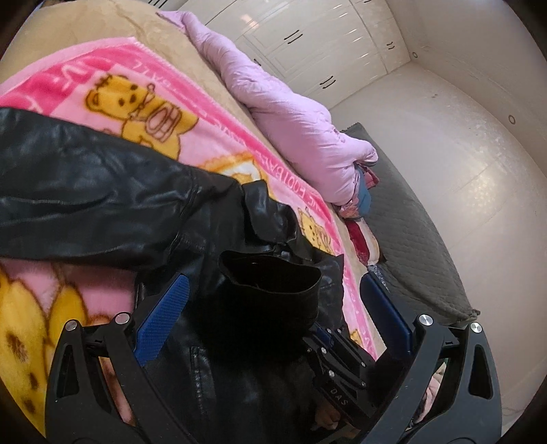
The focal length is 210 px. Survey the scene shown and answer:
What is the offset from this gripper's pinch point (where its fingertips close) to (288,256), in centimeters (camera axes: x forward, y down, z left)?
(28.8, 4.4, -2.9)

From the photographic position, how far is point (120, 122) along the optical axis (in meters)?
0.223

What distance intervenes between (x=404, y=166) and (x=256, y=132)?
1639 mm

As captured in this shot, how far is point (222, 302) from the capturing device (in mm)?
220

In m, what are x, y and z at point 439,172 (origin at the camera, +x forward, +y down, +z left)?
(1.469, -0.418, -1.533)

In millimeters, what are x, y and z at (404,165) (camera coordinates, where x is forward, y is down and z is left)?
(1730, -506, -1280)

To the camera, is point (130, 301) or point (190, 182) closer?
point (130, 301)

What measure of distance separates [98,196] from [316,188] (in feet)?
3.083

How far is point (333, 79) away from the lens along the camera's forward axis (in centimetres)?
230.0

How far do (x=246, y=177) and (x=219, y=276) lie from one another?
0.287m

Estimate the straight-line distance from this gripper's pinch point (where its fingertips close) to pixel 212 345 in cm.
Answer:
12.5

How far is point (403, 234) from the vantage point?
53.67 inches

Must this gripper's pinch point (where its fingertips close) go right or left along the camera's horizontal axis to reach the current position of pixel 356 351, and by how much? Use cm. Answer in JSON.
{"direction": "right", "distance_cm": 9.9}

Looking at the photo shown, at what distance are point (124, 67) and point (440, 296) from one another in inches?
70.80

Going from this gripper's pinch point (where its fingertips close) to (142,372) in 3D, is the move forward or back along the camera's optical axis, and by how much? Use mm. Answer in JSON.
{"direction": "back", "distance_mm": 91}

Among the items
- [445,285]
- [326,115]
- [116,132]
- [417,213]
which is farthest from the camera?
[417,213]

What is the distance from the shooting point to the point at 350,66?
215.0 centimetres

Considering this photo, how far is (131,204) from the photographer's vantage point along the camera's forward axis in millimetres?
173

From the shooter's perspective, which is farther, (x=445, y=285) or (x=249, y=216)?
(x=445, y=285)

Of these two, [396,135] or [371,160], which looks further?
[396,135]

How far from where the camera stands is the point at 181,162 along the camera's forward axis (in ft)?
1.035

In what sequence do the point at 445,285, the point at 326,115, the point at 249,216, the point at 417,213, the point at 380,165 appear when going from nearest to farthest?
the point at 249,216 → the point at 326,115 → the point at 445,285 → the point at 417,213 → the point at 380,165

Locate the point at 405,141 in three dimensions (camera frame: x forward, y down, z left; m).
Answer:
(1.792, -0.798, -1.390)

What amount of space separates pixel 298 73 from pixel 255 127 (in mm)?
2004

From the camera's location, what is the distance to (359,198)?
1.194 m

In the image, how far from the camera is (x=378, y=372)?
0.519 feet

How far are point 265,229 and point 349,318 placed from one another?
1.298ft
